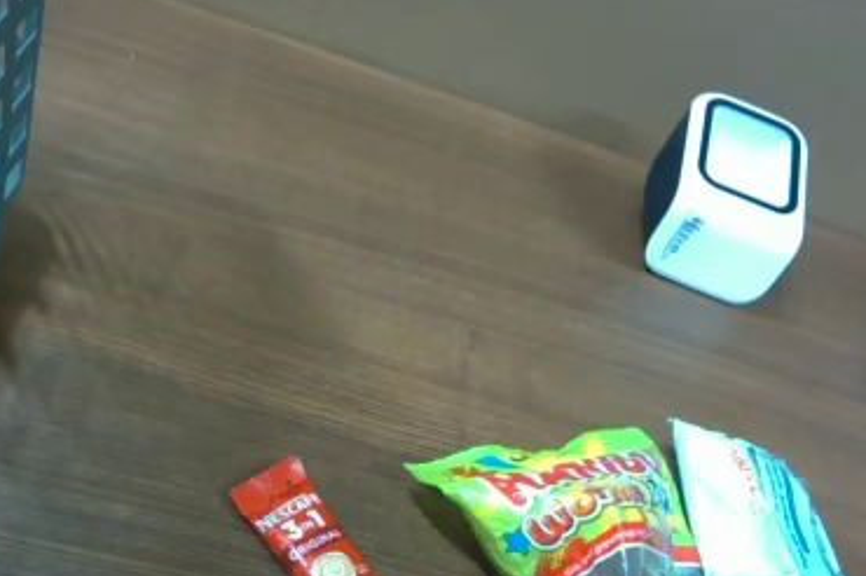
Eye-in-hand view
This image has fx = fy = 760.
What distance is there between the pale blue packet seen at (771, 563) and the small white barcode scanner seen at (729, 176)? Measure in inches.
Around 11.1 in.
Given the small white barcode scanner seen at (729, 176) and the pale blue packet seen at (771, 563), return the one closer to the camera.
The pale blue packet.
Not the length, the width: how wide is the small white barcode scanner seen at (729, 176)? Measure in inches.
Around 4.1 in.
